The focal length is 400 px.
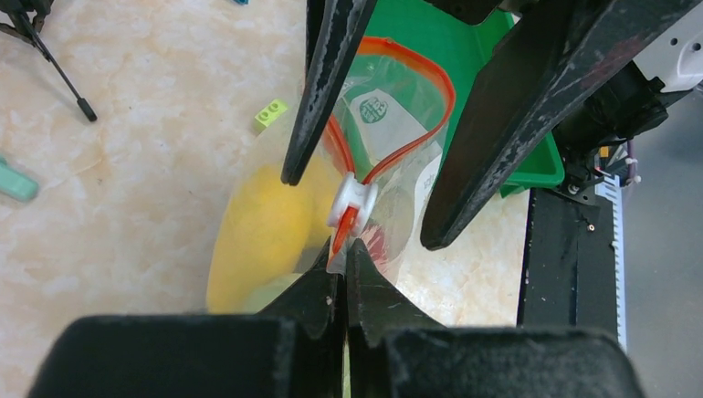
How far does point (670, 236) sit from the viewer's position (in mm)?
528

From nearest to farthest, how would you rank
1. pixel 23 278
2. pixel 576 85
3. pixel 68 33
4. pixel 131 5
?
pixel 576 85 < pixel 23 278 < pixel 68 33 < pixel 131 5

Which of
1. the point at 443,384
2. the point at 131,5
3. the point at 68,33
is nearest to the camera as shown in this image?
the point at 443,384

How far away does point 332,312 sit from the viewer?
81 mm

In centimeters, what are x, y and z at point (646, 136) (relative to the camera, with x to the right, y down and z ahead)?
(45.3, -9.6, 60.6)

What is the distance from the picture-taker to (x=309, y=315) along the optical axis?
77 mm

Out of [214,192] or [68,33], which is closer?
[214,192]

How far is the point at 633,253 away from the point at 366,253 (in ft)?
1.693

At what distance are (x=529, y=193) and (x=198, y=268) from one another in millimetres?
397

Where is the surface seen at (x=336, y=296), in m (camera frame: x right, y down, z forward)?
(-0.004, 0.023, 0.092)

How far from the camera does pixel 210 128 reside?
0.414 metres

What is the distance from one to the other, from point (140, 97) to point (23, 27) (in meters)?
0.118

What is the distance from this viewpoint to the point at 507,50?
10.5 cm

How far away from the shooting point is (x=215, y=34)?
1.536ft

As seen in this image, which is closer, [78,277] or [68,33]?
[78,277]

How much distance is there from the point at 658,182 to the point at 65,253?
0.731 meters

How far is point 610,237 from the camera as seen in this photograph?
497 millimetres

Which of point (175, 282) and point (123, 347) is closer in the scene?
point (123, 347)

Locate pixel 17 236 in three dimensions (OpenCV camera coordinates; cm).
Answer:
(-28.1, 3.2, 32.4)

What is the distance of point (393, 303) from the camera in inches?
3.36

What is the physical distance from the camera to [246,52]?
469 mm

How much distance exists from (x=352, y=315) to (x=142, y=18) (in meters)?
0.501

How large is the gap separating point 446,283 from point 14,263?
1.283 feet
